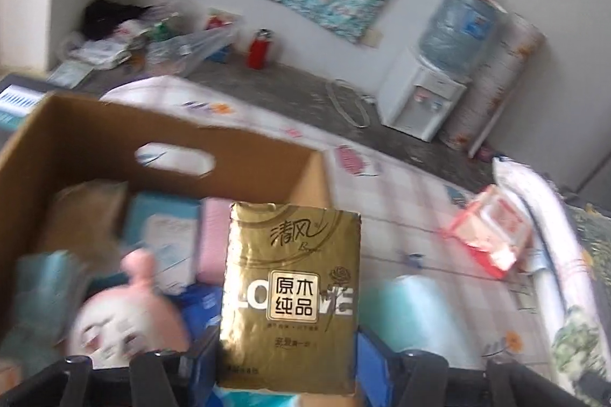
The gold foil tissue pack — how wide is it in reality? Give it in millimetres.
44
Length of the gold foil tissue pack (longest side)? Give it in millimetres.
63
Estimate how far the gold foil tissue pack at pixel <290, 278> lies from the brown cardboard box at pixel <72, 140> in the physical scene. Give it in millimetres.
342
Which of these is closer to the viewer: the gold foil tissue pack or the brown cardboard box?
gold foil tissue pack
